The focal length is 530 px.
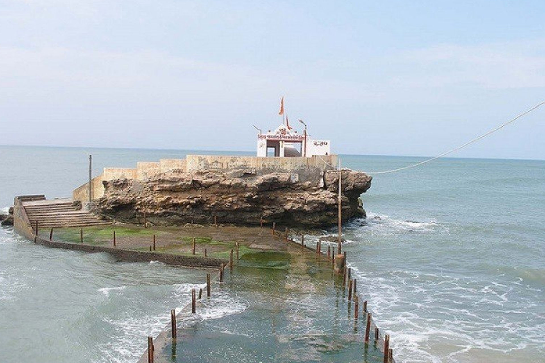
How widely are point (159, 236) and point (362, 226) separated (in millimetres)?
18598

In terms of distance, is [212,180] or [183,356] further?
[212,180]

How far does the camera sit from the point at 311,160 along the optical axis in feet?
129

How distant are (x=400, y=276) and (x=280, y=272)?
23.5ft

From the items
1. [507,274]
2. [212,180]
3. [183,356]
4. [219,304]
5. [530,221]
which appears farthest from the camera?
[530,221]

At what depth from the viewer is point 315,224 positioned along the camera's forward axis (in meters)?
40.2

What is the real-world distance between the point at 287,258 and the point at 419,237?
16.5 m

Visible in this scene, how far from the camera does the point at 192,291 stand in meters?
20.9

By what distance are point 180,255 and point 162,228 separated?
923 centimetres

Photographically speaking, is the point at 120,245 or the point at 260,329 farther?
the point at 120,245

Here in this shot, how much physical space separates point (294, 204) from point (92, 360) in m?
22.8

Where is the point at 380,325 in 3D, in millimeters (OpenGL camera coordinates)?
(4401, -5874, -21500)

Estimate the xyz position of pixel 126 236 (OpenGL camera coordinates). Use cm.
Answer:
(-1004, -376, -3625)

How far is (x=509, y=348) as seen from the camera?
64.6 feet

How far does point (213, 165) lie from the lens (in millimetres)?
39250

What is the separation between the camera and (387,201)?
252ft

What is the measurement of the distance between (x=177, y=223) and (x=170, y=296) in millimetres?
16046

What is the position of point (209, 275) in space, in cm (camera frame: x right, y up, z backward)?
(-284, -425, -2367)

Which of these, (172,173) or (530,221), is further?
(530,221)

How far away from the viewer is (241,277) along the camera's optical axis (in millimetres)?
26609

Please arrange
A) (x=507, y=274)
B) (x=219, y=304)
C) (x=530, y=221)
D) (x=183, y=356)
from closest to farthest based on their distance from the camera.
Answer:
(x=183, y=356)
(x=219, y=304)
(x=507, y=274)
(x=530, y=221)

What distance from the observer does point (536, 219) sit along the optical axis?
5844cm

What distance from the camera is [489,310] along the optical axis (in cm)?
2419
